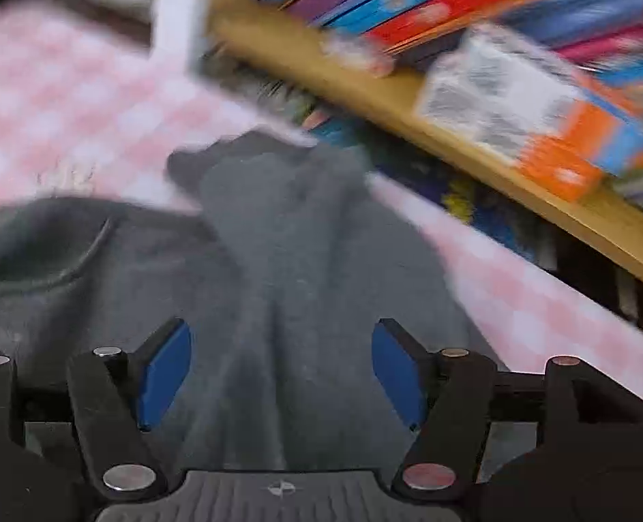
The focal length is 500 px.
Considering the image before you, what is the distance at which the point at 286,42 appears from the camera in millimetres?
386

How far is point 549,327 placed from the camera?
323 millimetres

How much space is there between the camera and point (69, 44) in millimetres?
386

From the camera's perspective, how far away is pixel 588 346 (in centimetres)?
32.1

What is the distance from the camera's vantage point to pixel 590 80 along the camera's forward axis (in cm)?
31.4

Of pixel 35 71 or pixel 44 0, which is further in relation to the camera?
pixel 44 0

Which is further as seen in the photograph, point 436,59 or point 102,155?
point 436,59

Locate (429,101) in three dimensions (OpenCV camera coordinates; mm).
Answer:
(81, -114, 354)

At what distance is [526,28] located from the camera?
13.10 inches

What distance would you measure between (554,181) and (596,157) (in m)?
0.04

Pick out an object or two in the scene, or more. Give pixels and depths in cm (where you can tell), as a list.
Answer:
- garment (296,258)
- wooden bookshelf (400,95): 37.3 cm

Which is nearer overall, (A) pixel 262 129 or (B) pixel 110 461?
(B) pixel 110 461

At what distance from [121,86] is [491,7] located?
296mm

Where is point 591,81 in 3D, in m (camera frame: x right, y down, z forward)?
(0.197, -0.122, 0.312)

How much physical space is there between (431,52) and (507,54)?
8.3 cm

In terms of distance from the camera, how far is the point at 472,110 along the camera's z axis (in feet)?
1.12

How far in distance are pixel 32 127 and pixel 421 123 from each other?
0.29 meters

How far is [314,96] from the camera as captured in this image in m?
0.44
